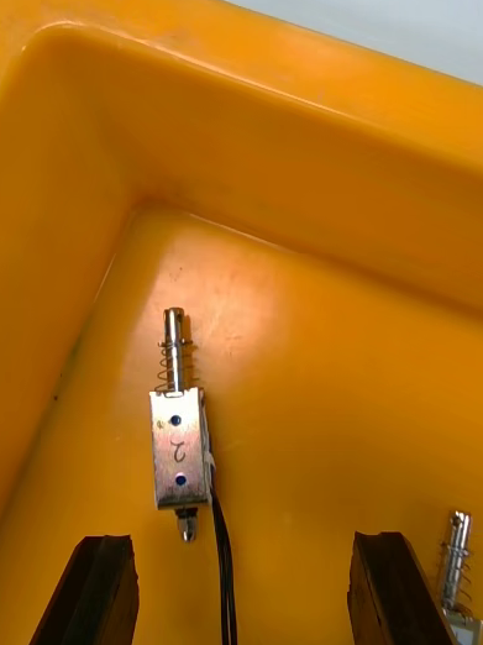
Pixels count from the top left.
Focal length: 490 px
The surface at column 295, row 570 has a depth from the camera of 13.3 cm.
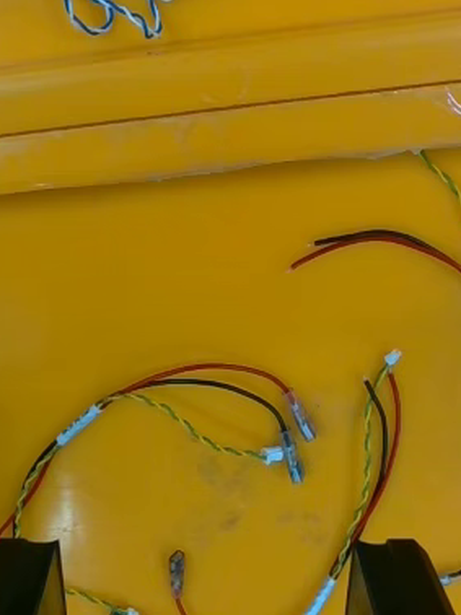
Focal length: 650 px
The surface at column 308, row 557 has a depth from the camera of 28.9 cm.
